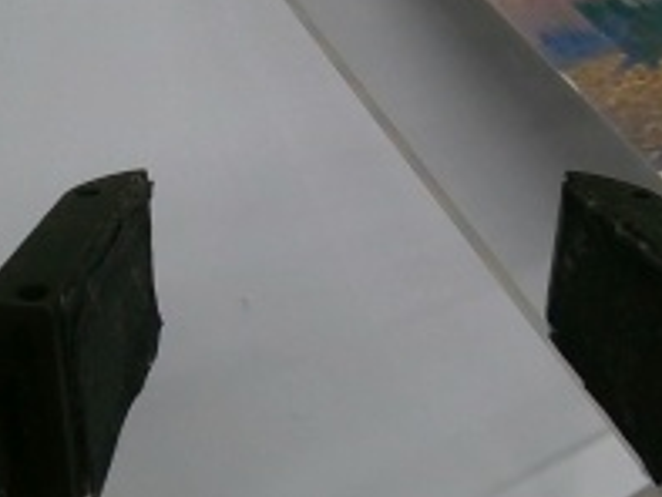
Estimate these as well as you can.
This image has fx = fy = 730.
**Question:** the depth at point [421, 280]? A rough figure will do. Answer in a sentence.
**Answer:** Looking through the camera, point [421, 280] is about 23 centimeters away.

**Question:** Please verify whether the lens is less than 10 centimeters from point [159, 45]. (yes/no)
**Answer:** No.

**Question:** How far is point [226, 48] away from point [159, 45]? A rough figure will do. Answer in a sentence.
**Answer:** The real-world distance between point [226, 48] and point [159, 45] is approximately 2 centimeters.

